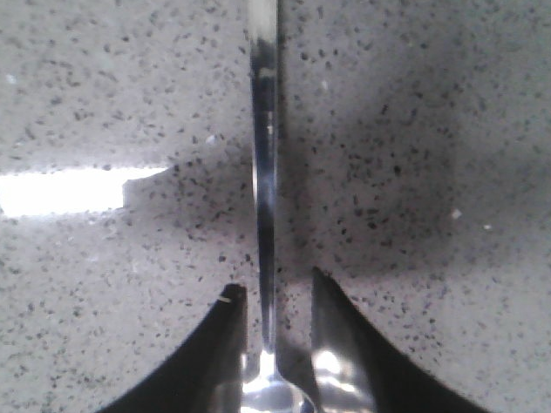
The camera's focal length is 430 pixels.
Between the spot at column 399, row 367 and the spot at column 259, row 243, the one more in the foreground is the spot at column 399, row 367.
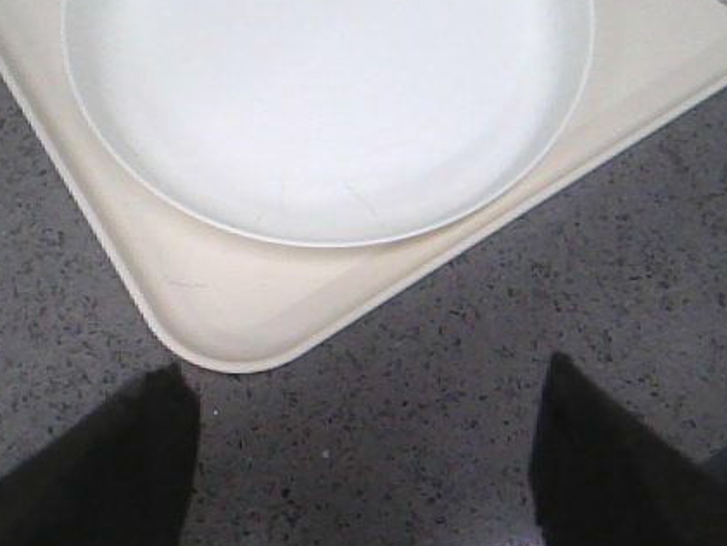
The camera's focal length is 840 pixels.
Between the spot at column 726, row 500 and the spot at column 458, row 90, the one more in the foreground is the spot at column 726, row 500.
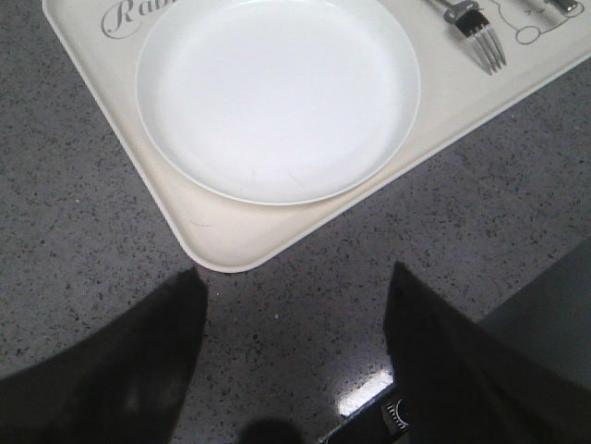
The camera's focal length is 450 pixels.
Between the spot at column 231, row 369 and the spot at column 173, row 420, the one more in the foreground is the spot at column 173, row 420.
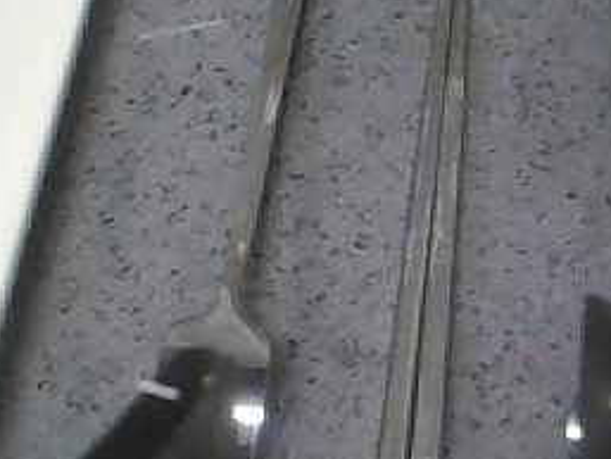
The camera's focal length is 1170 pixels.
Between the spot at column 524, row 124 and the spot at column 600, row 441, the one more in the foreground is the spot at column 600, row 441.
